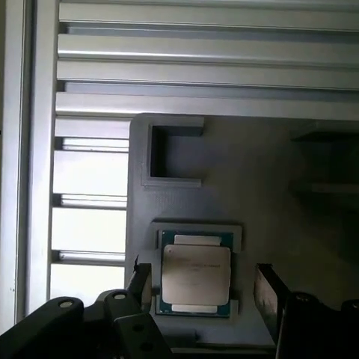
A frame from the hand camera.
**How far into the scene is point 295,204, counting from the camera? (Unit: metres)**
0.196 m

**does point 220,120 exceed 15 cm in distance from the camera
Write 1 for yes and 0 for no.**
1

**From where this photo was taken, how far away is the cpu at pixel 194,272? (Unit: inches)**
7.2 in

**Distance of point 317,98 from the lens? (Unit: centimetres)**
20.3 cm

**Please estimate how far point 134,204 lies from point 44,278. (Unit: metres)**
0.085 m

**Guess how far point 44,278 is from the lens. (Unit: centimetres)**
20.7 cm

